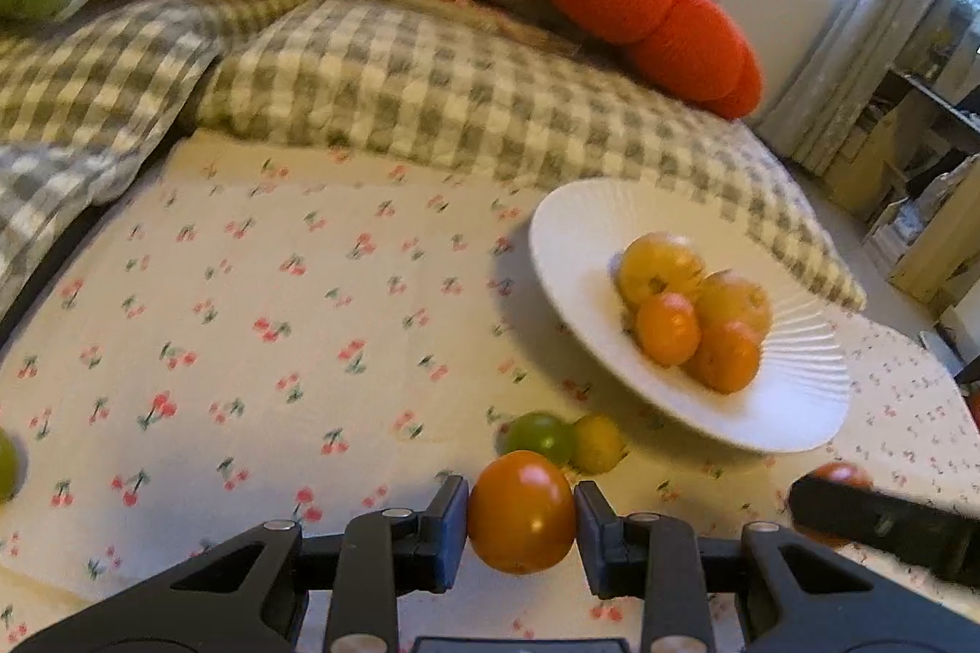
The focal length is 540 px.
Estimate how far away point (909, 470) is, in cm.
34.1
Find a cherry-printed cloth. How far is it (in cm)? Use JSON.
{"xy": [287, 333], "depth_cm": 23.4}
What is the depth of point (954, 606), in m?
0.264
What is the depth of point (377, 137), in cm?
33.8
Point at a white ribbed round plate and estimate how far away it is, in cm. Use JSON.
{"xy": [792, 409], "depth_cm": 27.6}
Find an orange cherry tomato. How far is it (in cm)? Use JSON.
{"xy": [522, 513], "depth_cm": 14.0}
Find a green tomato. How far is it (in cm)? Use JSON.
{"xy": [538, 432], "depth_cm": 22.2}
